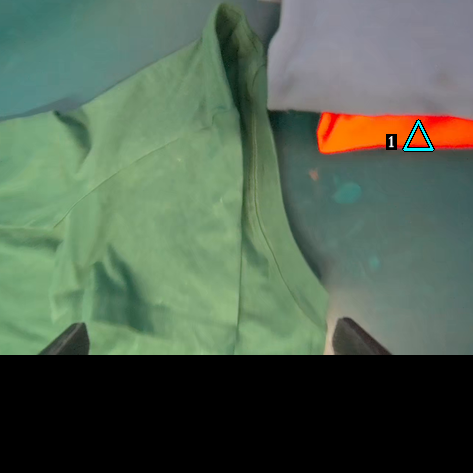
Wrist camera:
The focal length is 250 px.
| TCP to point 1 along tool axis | 9.0 cm. |
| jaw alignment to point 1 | Right by 13.7 cm; up by 5.1 cm. |
